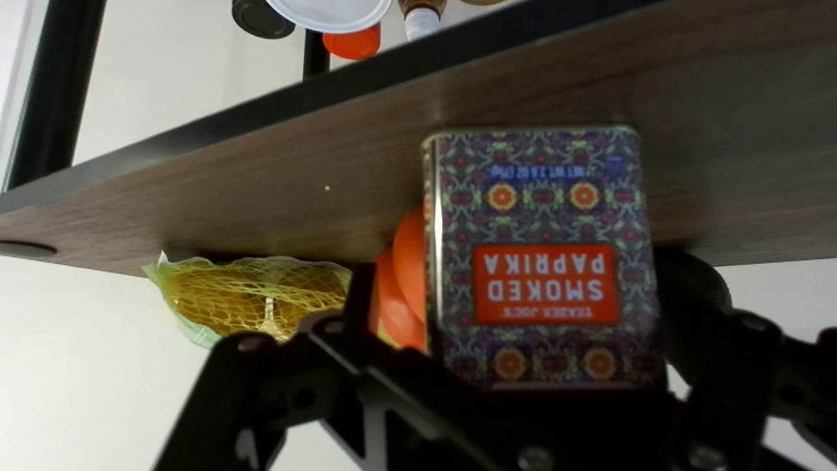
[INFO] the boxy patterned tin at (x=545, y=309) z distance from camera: 12.4 cm.
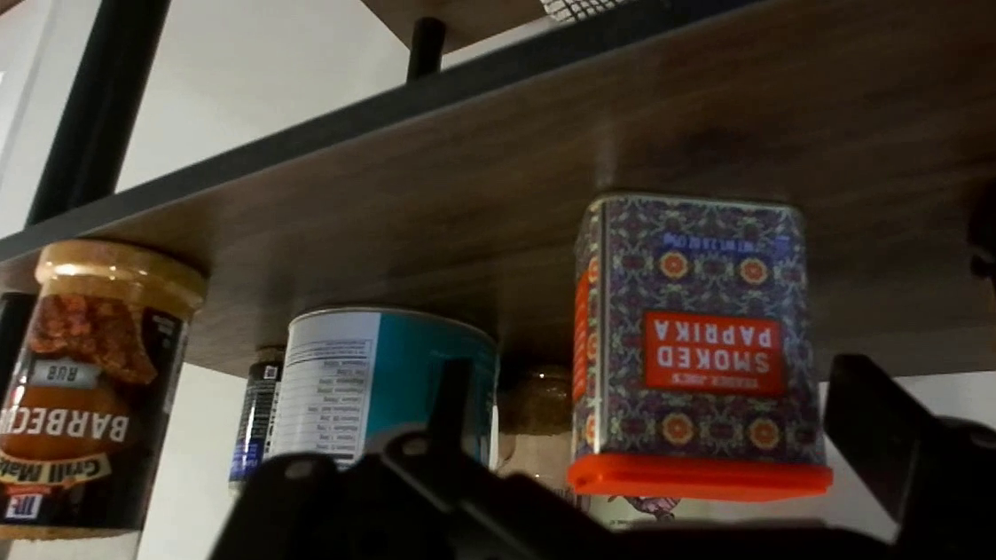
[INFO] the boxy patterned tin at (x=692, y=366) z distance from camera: 16.1 cm.
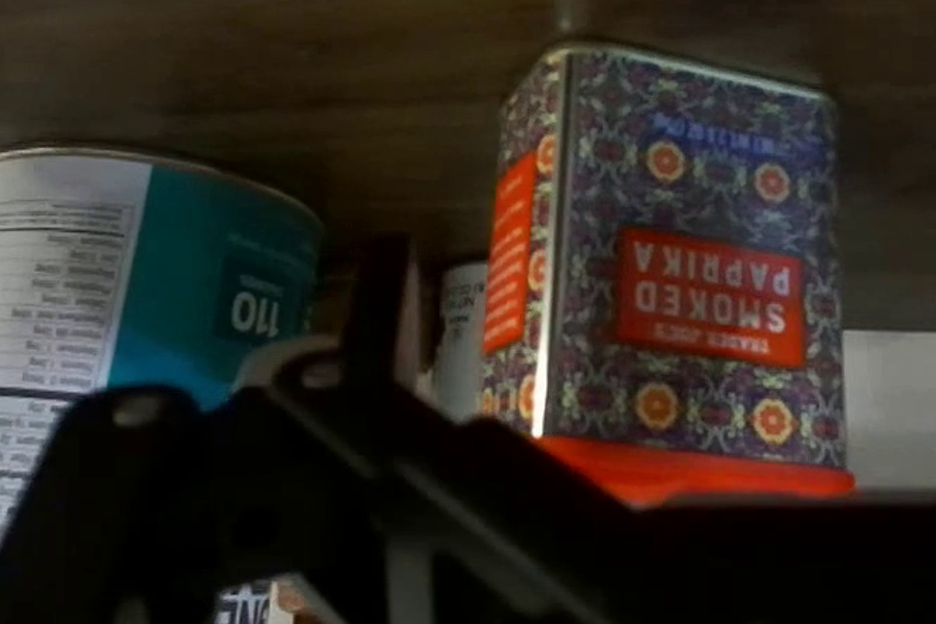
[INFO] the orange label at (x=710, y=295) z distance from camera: 17.8 cm.
